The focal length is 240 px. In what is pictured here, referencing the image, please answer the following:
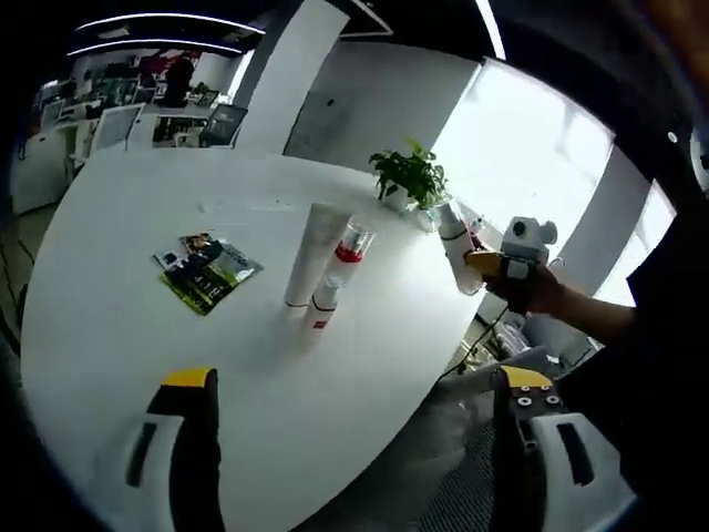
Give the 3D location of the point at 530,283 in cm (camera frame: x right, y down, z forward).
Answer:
(24.3, 2.4, 26.7)

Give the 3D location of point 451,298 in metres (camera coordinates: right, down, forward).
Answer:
(0.273, 0.096, 0.649)

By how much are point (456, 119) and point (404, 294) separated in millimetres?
2531

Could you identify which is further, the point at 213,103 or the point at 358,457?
the point at 213,103

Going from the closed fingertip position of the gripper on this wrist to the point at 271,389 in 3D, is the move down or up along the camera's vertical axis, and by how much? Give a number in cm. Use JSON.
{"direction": "down", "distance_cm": 10.0}

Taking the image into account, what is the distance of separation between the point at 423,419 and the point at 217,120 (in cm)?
247.8

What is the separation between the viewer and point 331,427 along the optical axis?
23.7 cm

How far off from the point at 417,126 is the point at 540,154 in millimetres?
1449

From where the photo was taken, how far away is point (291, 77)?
2072 mm

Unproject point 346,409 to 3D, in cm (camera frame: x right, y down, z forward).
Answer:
(-1.7, 18.8, 26.6)

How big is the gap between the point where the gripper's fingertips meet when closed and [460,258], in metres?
0.184

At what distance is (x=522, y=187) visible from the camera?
1.870m

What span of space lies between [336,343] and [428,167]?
0.963 m

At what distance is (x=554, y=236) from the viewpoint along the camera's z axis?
0.260 m

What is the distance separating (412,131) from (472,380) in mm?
2767

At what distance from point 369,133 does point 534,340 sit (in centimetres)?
300.2

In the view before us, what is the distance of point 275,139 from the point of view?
2.607 meters

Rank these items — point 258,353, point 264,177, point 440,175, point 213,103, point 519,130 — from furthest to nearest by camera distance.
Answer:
point 213,103, point 519,130, point 440,175, point 264,177, point 258,353

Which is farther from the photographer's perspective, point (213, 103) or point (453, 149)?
point (213, 103)

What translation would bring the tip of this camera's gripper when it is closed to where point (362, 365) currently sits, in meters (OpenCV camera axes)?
(0.008, 0.102, 0.214)

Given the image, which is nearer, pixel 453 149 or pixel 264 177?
pixel 264 177

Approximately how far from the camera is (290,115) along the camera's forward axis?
250.4 cm

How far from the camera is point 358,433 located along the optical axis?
0.241 m

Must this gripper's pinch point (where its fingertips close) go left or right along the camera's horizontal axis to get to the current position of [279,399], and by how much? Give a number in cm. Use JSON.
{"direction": "left", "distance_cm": 9.3}

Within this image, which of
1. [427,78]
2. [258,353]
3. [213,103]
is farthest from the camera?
[213,103]

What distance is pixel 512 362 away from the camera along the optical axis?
0.276m

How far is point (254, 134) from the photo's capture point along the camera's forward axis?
2.348m
